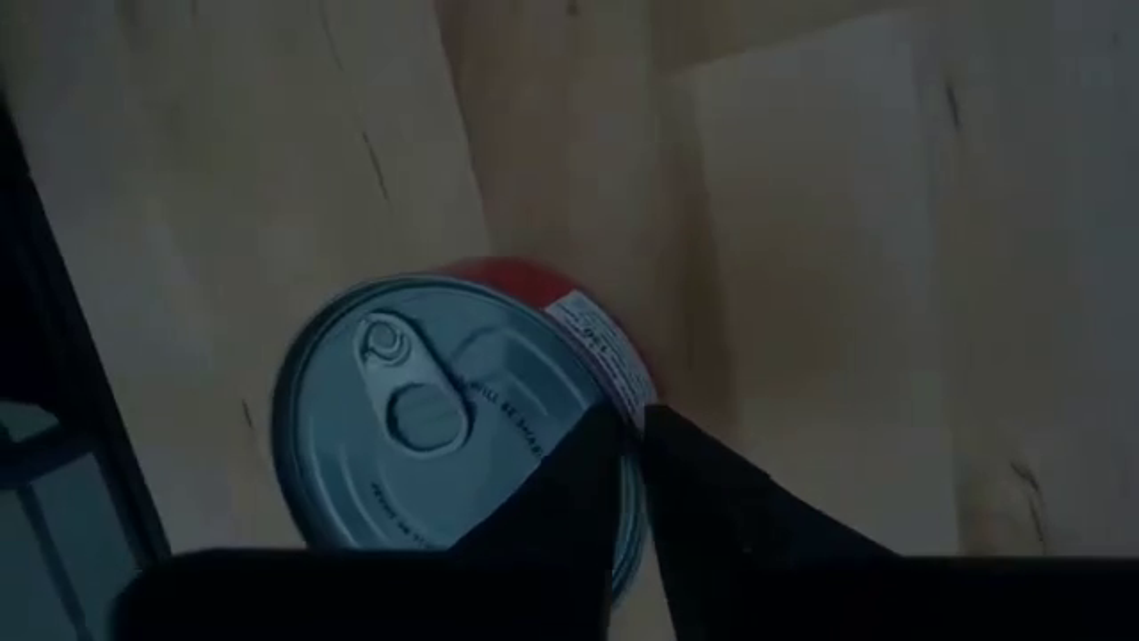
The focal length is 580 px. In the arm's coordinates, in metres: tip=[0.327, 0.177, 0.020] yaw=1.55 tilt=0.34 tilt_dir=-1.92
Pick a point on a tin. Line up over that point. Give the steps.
Tin: pixel (452, 437)
Where the gripper would land: (659, 372)
Error right in the image: about -0.037 m
Error up in the image: about -0.007 m
Image right, in the arm's axes = (cos(yaw), sin(yaw)) = (cos(1.55), sin(1.55)) = (0.021, 1.000)
Image up, in the arm's axes = (-sin(yaw), cos(yaw)) = (-1.000, 0.021)
Move = error right * image right + error up * image up = -0.037 * (0.021, 1.000) + (-0.007) * (-1.000, 0.021) = (0.006, -0.037) m
Goal = tip + move = (0.327, 0.177) + (0.006, -0.037) = (0.333, 0.140) m
Length of the move = sqrt(0.006^2 + (-0.037)^2) = 0.037 m
Lined up before the move (within 0.02 m)? 0.037 >= 0.02, so no
